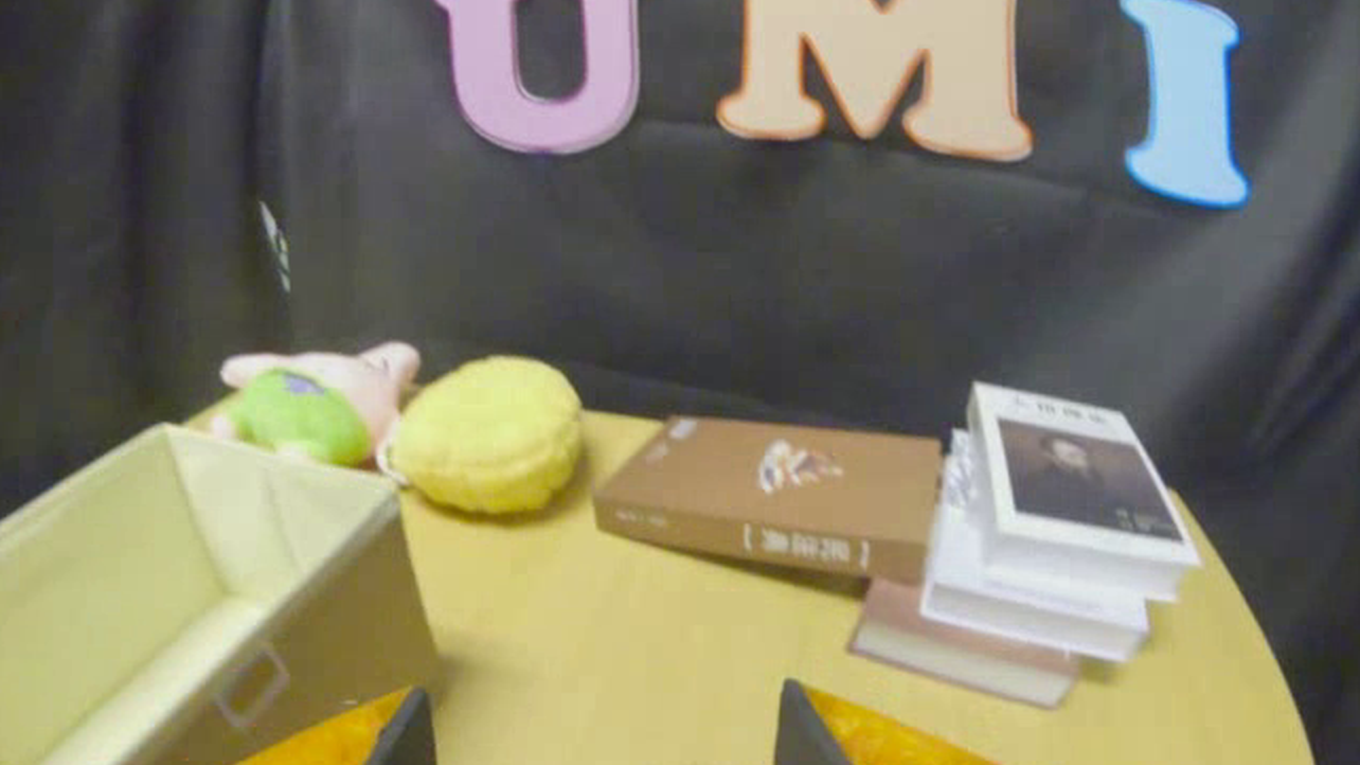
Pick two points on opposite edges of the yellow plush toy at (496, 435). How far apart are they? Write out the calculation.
Physical size ≈ 14.9 cm
Edges: (417, 396), (572, 474)
Apparent size = √((572 - 417)² + (474 - 396)²) = 174 px
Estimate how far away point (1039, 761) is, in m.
0.325
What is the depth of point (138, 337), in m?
0.770
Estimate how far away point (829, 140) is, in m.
0.704
